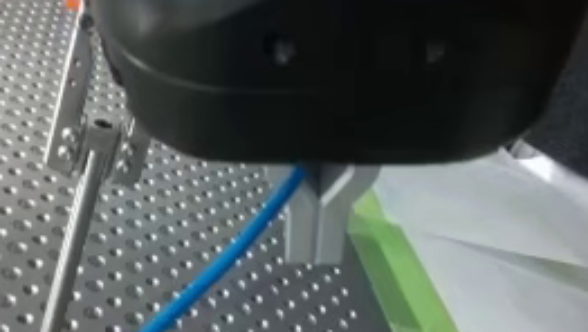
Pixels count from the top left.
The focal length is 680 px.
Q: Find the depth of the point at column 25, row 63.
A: ~521 mm
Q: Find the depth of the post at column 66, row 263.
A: ~252 mm
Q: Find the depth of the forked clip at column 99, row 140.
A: ~226 mm
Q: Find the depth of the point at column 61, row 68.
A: ~535 mm
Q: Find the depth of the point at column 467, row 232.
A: ~559 mm
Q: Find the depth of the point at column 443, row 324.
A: ~426 mm
